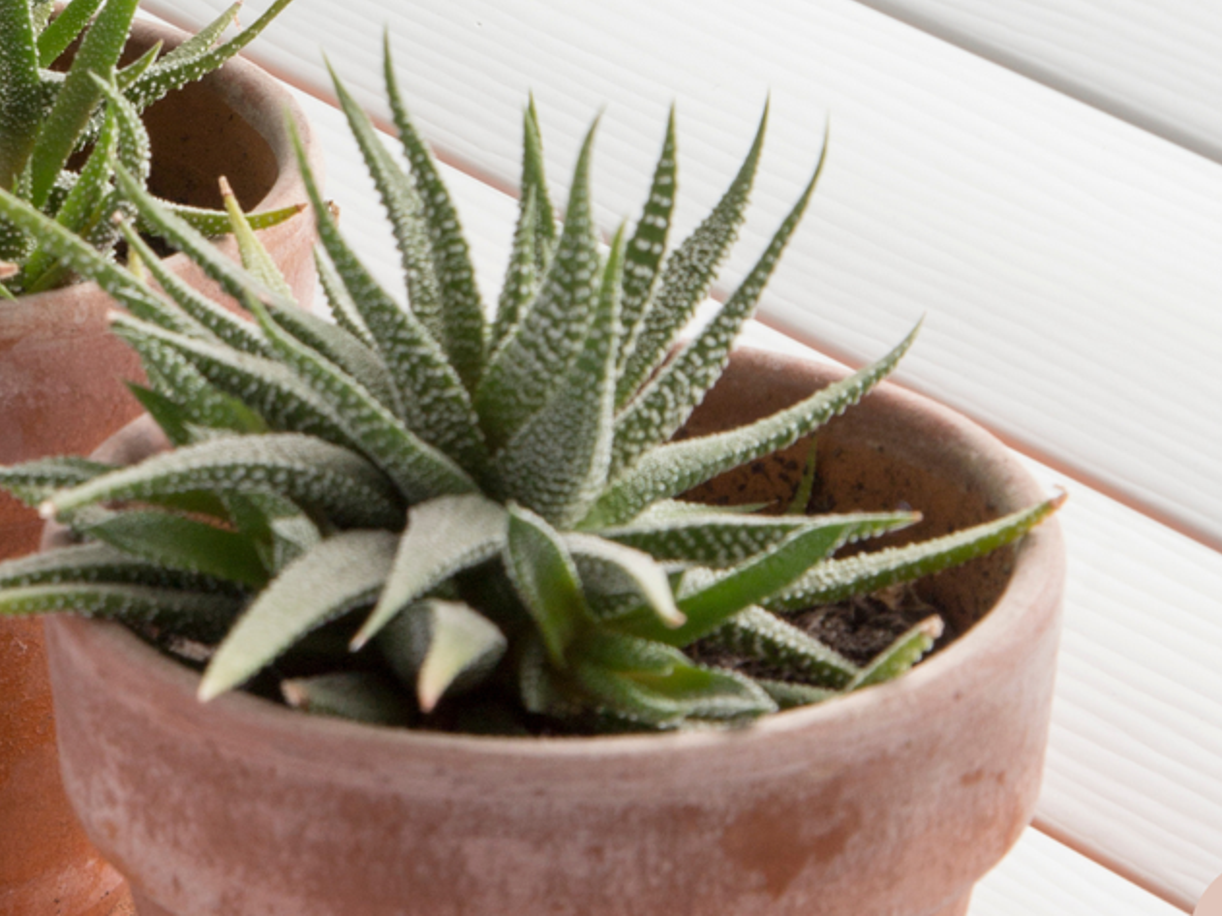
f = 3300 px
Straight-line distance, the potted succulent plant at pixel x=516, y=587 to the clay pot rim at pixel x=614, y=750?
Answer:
2.7 cm
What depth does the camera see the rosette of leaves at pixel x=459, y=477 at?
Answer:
37.0 cm
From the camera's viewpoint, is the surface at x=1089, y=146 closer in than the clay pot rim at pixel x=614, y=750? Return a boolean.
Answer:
false
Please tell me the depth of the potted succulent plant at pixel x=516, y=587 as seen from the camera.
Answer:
36.6 cm
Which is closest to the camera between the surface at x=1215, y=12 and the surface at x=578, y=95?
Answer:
the surface at x=1215, y=12
